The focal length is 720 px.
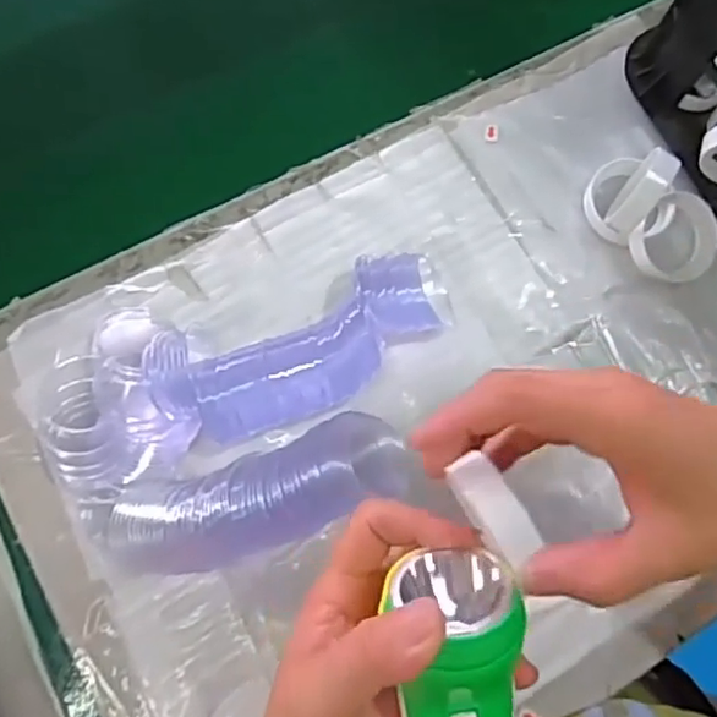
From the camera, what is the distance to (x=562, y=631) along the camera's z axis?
397mm

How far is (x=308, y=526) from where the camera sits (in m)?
0.375

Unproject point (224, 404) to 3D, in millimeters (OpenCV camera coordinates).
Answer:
(-66, 20, 375)

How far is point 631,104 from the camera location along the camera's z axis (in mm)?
444

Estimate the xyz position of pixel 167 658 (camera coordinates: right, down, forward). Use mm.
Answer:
(-95, 147, 395)

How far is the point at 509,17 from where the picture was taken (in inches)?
23.68

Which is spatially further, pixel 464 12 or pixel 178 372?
pixel 464 12

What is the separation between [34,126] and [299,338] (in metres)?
0.325

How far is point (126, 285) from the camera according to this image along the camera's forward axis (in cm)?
42.6

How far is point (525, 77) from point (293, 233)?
0.627ft

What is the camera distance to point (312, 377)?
0.376 meters

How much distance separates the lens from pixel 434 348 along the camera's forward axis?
1.362 ft

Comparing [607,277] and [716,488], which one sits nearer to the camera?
[716,488]

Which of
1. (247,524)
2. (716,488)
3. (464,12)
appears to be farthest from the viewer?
(464,12)

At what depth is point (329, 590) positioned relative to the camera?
29.4 cm

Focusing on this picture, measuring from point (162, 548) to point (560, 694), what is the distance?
215 mm

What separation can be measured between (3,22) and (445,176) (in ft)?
1.214

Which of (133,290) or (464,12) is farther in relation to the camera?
(464,12)

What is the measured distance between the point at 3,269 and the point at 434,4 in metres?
0.418

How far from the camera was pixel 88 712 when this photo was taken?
387 millimetres

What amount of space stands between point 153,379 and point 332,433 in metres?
0.094

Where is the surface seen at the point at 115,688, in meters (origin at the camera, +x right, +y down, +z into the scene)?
(-0.118, 0.159, 0.391)

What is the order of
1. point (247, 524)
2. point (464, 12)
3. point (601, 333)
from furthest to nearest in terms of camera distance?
point (464, 12)
point (601, 333)
point (247, 524)
